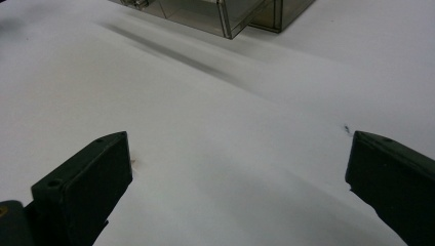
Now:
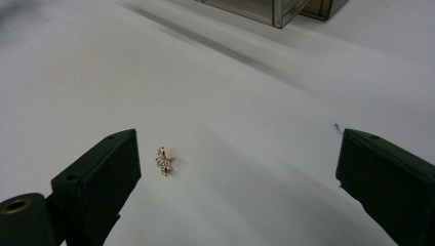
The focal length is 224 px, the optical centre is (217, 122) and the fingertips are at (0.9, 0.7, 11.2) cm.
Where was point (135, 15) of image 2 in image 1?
[110, 32]
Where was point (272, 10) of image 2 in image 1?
[221, 23]
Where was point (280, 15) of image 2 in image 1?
[230, 27]
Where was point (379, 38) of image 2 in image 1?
[325, 47]
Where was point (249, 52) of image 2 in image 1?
[210, 62]
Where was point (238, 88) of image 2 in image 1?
[198, 95]
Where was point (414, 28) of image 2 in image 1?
[356, 38]
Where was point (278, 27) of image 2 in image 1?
[228, 37]
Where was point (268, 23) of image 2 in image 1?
[220, 34]
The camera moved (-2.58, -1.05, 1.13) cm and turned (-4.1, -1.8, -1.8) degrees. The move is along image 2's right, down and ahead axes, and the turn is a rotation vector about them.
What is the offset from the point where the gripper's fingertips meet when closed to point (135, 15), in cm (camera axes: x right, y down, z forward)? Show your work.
Match in image 1: (110, 32)
Lens distortion: small
Corrected for the turn = (110, 32) rotated by (4.1, 1.8, 1.8) degrees = (118, 11)
Disparity in x = 118 - 135 = -17 px
Pixels from centre = 118 - 217 = -99 px
Depth = (focal length * move right - pixels from centre * move ahead) / disparity = (224 * (-2.58) - (-99) * 1.13) / (-17) = (-577.92 - (-111.87)) / (-17) = -466.05 / (-17) = 27.4 cm
Right of the camera = (x - centre x) * depth / focal length = (135 - 217) * 27.4 / 224 = -10.0 cm
Down from the camera = (y - centre y) * depth / focal length = (15 - 122) * 27.4 / 224 = -13.1 cm
Offset = (right, down, depth) - fingertips = (-10.0, -13.1, 27.4) - (0.9, 0.7, 11.2) = (-10.9, -13.8, 16.2) cm
Between the fingers? no
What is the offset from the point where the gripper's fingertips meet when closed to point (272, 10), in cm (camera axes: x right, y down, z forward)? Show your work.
Match in image 1: (221, 23)
Lens distortion: small
Corrected for the turn = (221, 23) rotated by (4.1, 1.8, 1.8) degrees = (232, 3)
Disparity in x = 232 - 272 = -40 px
Pixels from centre = 232 - 217 = 15 px
Depth = (focal length * move right - pixels from centre * move ahead) / disparity = (224 * (-2.58) - 15 * 1.13) / (-40) = (-577.92 - 16.95) / (-40) = -594.87 / (-40) = 14.9 cm
Right of the camera = (x - centre x) * depth / focal length = (272 - 217) * 14.9 / 224 = 3.7 cm
Down from the camera = (y - centre y) * depth / focal length = (10 - 122) * 14.9 / 224 = -7.5 cm
Offset = (right, down, depth) - fingertips = (3.7, -7.5, 14.9) - (0.9, 0.7, 11.2) = (2.8, -8.2, 3.7) cm
Between the fingers? no
